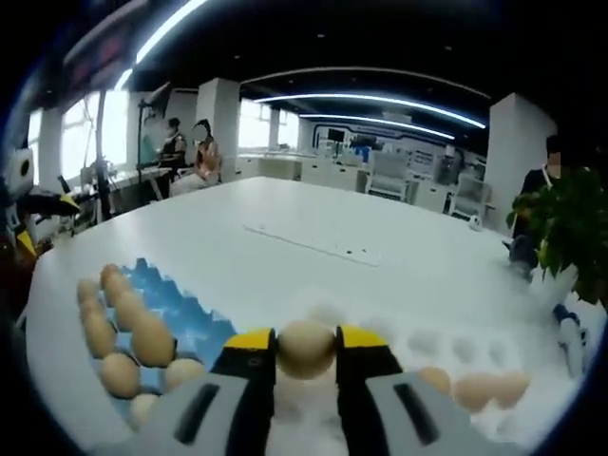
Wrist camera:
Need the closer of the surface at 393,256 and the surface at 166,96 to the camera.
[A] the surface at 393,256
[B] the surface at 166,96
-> [A] the surface at 393,256
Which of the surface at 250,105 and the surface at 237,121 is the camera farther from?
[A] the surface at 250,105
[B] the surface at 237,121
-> [A] the surface at 250,105
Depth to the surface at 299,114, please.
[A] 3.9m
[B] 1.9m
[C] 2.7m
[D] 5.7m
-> [D] 5.7m
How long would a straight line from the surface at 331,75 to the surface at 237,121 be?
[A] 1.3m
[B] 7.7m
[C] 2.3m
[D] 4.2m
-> [C] 2.3m
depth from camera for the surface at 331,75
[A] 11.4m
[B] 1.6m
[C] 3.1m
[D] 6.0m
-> [C] 3.1m
